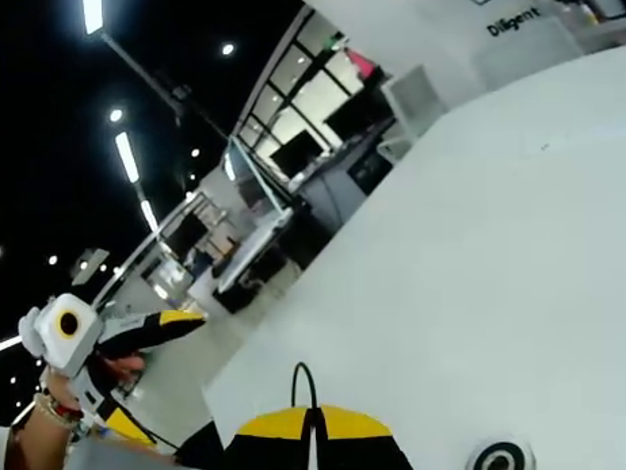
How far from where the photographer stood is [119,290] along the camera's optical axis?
4504 mm

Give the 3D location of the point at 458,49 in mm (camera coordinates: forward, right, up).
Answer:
(1639, 1088, 1454)

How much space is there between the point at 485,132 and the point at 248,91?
433.5 centimetres

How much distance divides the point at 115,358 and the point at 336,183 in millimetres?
2091

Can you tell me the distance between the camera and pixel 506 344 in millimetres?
169

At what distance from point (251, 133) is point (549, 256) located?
5347 mm

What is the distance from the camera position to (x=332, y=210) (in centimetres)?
236.0

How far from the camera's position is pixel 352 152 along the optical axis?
7.024 ft

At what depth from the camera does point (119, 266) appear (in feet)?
15.165

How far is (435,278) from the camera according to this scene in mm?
299

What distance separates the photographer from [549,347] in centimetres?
13.7

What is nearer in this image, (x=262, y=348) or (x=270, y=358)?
(x=270, y=358)

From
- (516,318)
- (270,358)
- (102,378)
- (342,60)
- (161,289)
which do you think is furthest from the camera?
(161,289)

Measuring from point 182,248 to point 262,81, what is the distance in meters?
2.660

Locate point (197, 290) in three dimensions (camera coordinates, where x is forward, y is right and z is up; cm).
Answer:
(362.2, -158.1, -73.1)

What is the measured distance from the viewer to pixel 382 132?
2.215 m

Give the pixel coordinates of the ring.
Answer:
(300, 383)

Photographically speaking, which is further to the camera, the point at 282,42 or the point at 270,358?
the point at 282,42
